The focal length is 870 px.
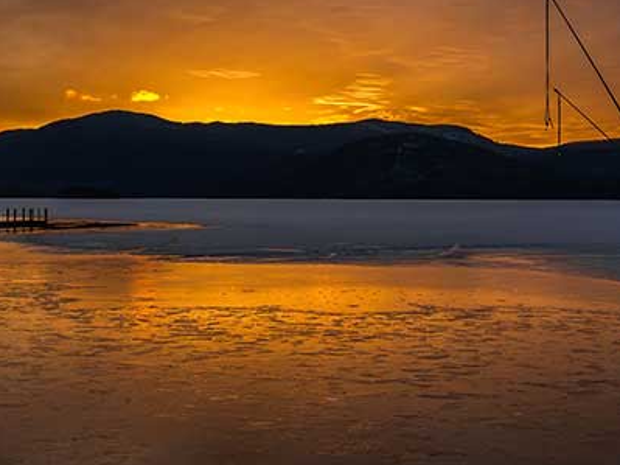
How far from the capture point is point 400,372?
20400mm

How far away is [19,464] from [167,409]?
3914 millimetres

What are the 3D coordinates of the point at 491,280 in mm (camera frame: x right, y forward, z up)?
(10161, 48411, -2701)

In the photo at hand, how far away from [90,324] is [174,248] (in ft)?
171

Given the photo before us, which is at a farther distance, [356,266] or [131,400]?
[356,266]

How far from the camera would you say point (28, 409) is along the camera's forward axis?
16.4 m

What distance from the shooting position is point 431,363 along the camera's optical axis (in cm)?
2167

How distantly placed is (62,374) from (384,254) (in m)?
55.2

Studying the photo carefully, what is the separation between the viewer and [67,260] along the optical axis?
59.0 meters

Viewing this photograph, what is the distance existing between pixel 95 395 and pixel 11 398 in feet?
5.24

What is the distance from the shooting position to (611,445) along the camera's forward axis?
46.7ft

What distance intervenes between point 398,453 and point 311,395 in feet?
14.1

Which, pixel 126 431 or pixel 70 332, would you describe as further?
pixel 70 332

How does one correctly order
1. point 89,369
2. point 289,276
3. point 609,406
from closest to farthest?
point 609,406
point 89,369
point 289,276

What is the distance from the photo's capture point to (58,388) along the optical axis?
60.2ft

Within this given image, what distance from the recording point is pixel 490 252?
78178 millimetres

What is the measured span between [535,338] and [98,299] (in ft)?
59.5

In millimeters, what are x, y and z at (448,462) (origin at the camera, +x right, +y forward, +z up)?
(2130, 13258, -3543)

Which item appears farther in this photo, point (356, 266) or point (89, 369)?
point (356, 266)

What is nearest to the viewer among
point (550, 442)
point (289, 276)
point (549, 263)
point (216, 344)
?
point (550, 442)

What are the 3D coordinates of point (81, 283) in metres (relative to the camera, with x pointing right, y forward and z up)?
(-11.03, 42.46, -2.50)

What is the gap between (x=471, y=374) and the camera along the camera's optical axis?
20.3 m

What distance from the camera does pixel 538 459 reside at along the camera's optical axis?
1343cm
